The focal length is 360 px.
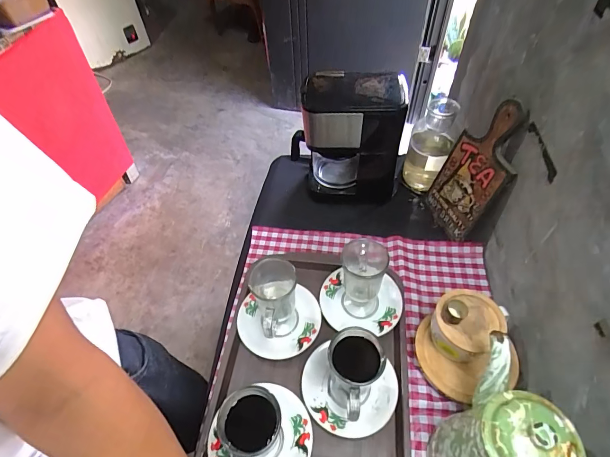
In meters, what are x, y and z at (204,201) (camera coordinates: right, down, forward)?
(-0.469, -0.125, 1.684)

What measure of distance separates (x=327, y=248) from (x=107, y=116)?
3.991 feet

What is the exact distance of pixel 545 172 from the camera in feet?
1.772

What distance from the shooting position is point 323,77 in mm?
721

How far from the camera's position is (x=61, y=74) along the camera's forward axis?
125.3cm

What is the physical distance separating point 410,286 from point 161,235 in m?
1.238

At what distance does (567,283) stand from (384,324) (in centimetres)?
27.6

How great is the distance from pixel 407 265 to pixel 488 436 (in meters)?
0.373

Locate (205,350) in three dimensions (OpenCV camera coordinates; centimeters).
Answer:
(-36.1, 44.1, 130.0)

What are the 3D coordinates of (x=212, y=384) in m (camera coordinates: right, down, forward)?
(-0.153, 0.260, 0.597)

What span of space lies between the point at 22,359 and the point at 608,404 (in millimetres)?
531

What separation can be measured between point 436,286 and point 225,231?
108.4cm

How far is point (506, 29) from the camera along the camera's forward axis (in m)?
0.759

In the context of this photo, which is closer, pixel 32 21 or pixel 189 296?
pixel 32 21

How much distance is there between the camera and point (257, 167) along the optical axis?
1800 mm

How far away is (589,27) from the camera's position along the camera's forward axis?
1.541ft

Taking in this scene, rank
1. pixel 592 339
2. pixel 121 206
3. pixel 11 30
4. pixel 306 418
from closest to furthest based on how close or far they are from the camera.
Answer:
pixel 592 339 → pixel 306 418 → pixel 11 30 → pixel 121 206

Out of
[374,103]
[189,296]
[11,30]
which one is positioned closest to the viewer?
[374,103]

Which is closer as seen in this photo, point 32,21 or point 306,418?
point 306,418

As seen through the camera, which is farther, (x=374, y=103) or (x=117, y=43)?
(x=117, y=43)

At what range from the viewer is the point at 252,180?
1.738 metres

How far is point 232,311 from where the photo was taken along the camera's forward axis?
679 millimetres

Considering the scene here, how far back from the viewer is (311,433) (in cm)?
52.8
